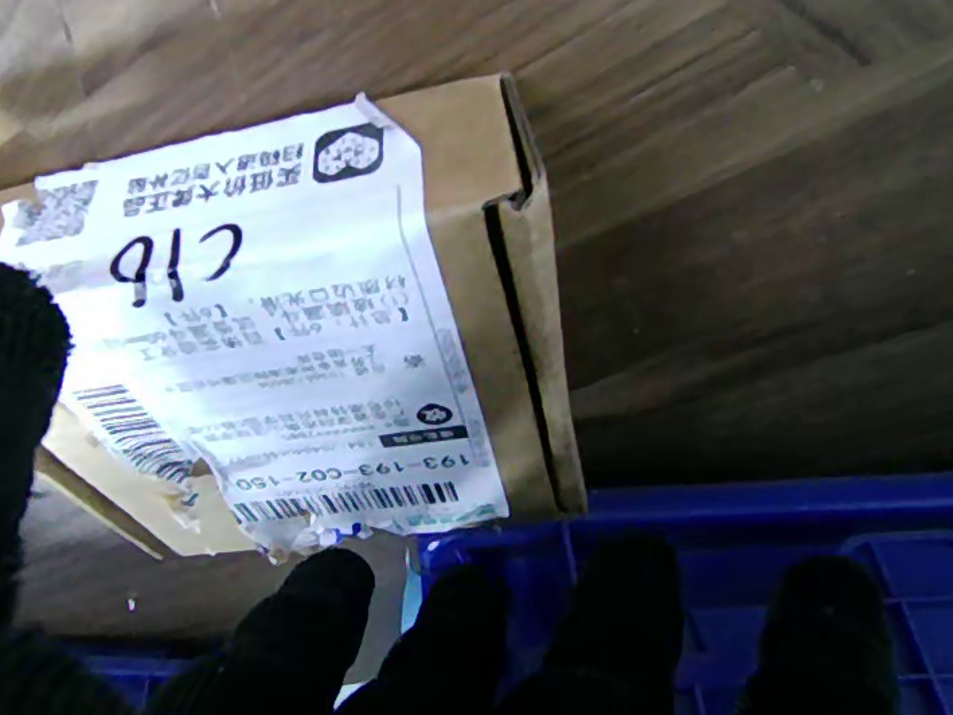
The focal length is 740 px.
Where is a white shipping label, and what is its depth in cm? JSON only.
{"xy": [231, 254], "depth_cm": 10.5}
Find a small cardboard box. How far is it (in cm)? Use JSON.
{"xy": [488, 194], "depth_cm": 9.7}
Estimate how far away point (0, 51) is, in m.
0.116
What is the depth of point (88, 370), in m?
0.115
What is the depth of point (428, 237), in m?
0.099
